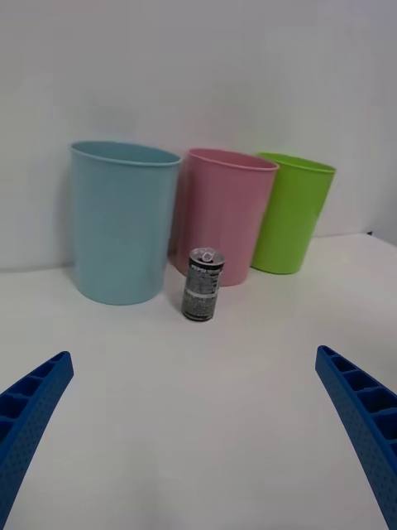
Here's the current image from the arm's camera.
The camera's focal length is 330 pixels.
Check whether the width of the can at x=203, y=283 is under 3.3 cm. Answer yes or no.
no

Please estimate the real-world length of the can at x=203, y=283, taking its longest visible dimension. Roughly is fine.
11 cm

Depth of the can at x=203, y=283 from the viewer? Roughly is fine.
47 cm

